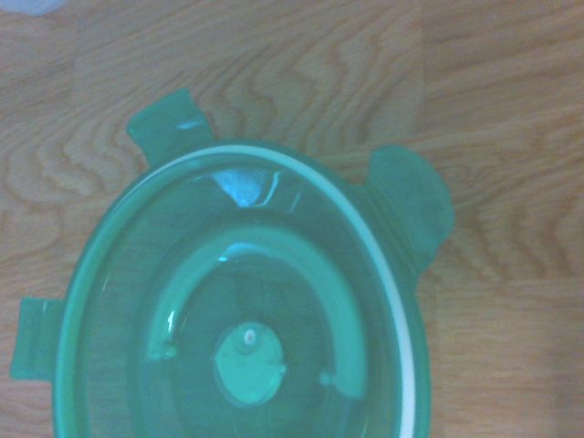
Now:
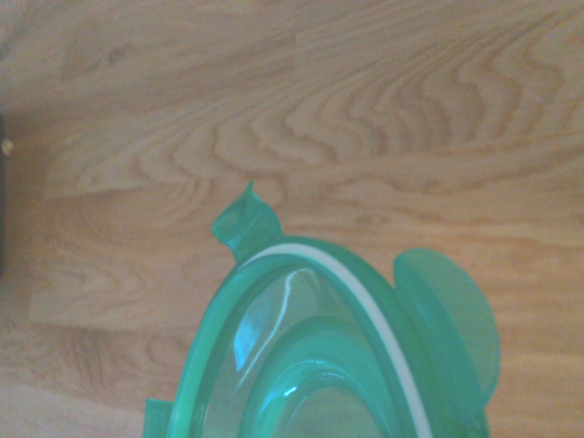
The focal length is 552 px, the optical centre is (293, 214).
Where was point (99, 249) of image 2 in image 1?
out of view
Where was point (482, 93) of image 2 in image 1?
[219, 122]
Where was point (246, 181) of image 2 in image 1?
[30, 213]
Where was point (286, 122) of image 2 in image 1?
[65, 150]
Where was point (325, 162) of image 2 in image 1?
[95, 193]
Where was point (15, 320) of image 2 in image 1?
out of view
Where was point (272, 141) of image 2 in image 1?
[52, 170]
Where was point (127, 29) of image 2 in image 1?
out of view
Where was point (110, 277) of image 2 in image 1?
out of view
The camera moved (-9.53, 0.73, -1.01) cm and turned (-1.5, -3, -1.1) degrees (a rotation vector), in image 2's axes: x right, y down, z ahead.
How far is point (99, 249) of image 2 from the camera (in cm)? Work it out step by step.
In image 1: out of view, so can't triangulate
Estimated depth ≈ 38.1 cm
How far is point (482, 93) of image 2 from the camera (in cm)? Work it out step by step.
In image 1: (219, 122)
Lens distortion: small
Without the rotation = (219, 122) rotated by (1.5, 3, 1.1) degrees = (250, 107)
Shift in x = 250 − 482 = -232 px
Pixels from centre = 250 − 293 = -43 px
Depth = (focal length × move right − pixels from centre × move ahead) ÷ shift = (552 × (-9.53) − (-43) × (-1.01)) ÷ (-232) = (-5260.56 − 43.43) ÷ (-232) = -5303.99 ÷ (-232) = 22.9 cm
